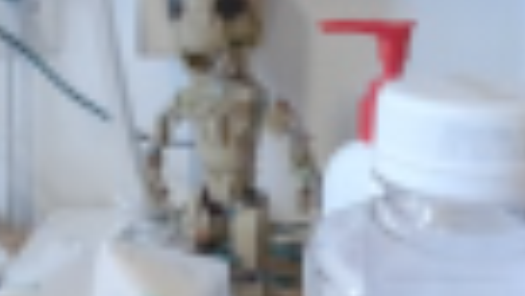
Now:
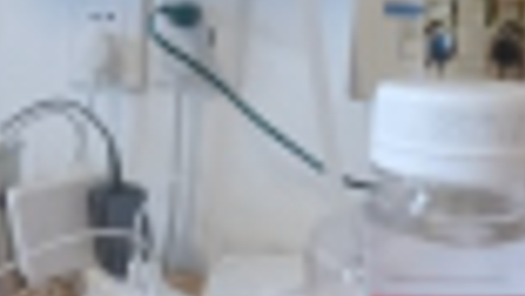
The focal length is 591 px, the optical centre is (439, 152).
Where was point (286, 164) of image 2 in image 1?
[101, 122]
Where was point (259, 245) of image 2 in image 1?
[85, 200]
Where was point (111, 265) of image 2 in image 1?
out of view
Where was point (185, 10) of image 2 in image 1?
out of view
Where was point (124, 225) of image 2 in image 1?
out of view
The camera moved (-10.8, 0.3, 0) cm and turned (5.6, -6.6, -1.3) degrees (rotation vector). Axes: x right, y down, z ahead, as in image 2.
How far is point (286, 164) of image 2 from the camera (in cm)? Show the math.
In image 1: (101, 122)
Lens distortion: too large to triangulate
Estimated depth ≈ 46.7 cm
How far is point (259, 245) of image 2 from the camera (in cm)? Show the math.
In image 1: (85, 200)
Lens distortion: too large to triangulate
Estimated depth ≈ 47.7 cm
